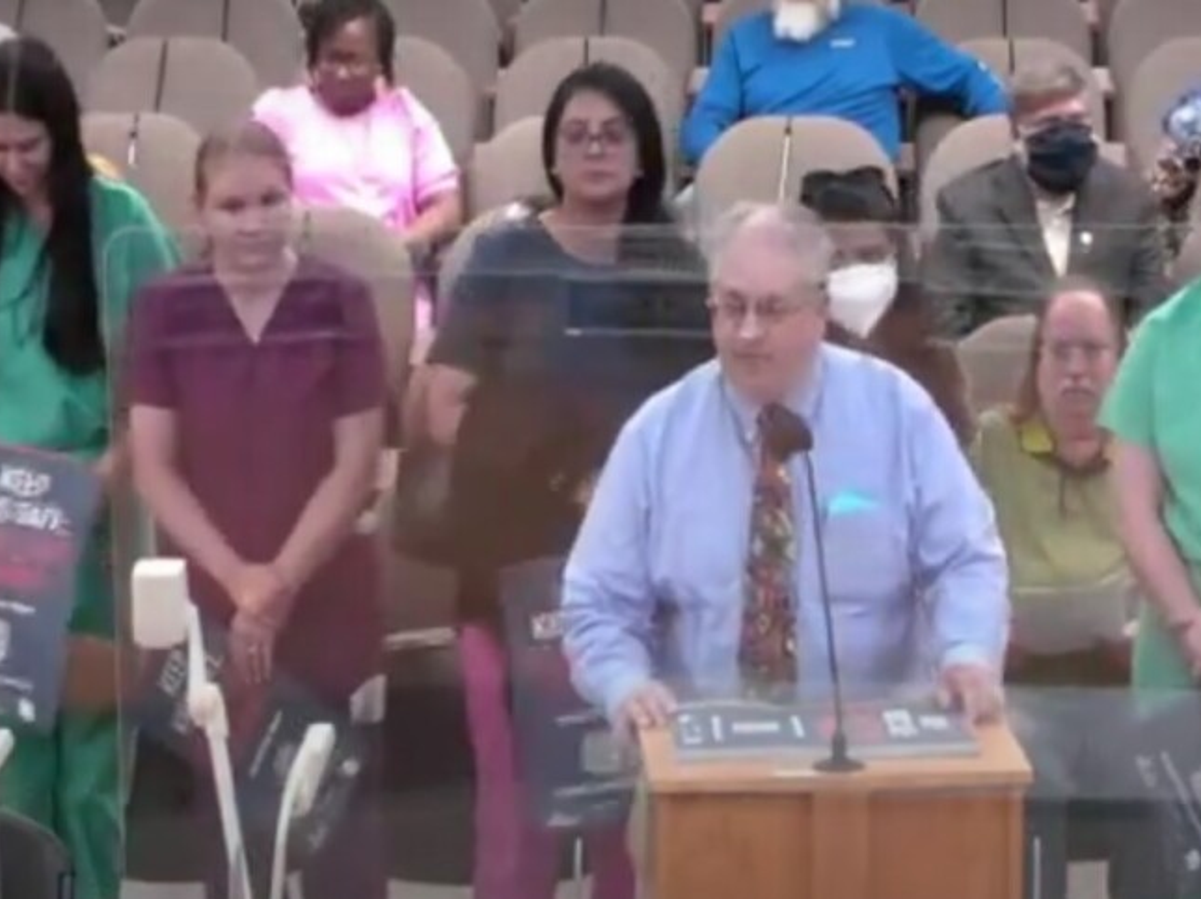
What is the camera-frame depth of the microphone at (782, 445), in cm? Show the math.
Edges: (779, 403), (842, 771)
Physical size across the line of sight ≈ 39.5 cm
Apparent size = √((842 − 779)² + (771 − 403)²) = 373 px
Focal length ≈ 2800 px
Distance from the camera = focal length × physical size ÷ apparent size = 2800 × 39.5 ÷ 373 = 296.5 cm
